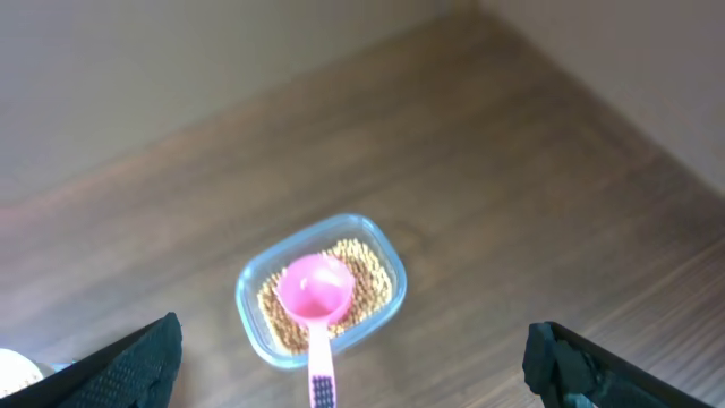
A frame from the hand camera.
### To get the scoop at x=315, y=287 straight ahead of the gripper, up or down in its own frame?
Down

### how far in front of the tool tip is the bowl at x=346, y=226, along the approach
27.6 centimetres

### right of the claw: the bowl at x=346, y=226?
No

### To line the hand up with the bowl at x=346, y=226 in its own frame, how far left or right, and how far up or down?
Left: 1.5 centimetres, down: 11.4 centimetres

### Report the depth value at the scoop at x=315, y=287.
38.8 centimetres

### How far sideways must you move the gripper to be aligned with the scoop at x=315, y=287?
Left: 4.7 centimetres

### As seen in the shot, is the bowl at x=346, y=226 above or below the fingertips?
Above

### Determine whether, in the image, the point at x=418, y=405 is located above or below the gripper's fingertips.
Below

